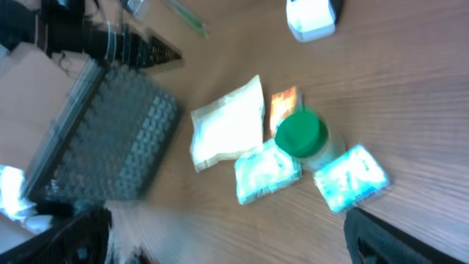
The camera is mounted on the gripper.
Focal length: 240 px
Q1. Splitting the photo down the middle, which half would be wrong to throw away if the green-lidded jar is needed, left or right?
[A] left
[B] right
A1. [B] right

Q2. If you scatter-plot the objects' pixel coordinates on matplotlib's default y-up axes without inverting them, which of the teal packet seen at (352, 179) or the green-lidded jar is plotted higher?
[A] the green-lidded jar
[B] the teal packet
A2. [B] the teal packet

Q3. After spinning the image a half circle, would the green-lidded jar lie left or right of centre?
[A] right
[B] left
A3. [B] left

